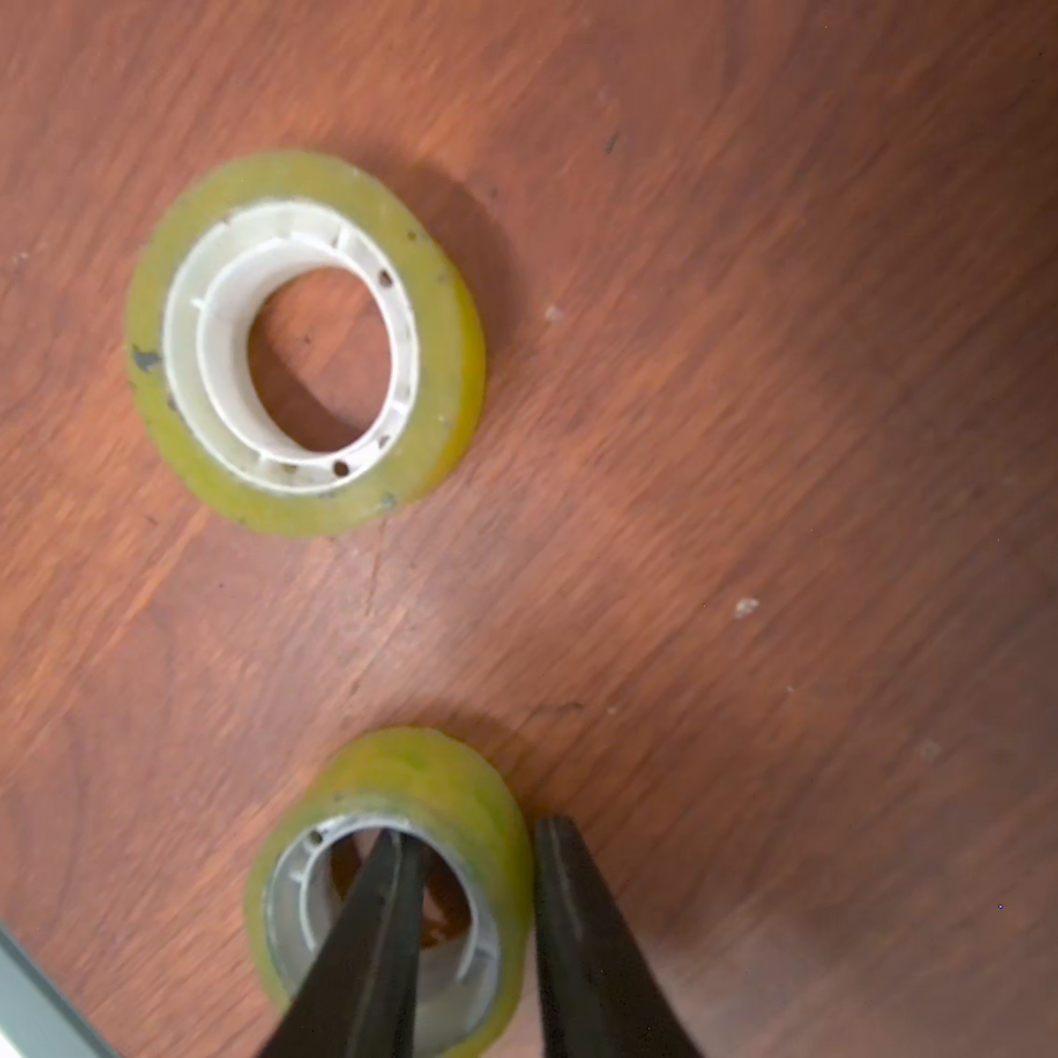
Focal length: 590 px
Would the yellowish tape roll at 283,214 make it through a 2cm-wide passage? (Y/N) N
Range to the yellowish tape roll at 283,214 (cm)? 7.6
